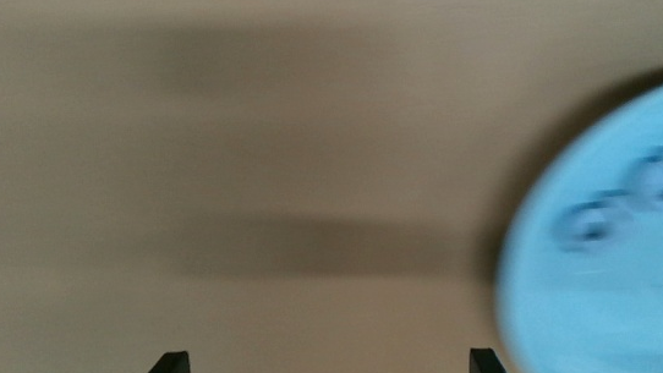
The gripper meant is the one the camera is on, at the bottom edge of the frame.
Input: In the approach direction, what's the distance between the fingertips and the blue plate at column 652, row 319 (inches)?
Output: That'd be 3.1 inches.
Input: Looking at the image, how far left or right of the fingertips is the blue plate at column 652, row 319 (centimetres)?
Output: Roughly 16.4 centimetres right.
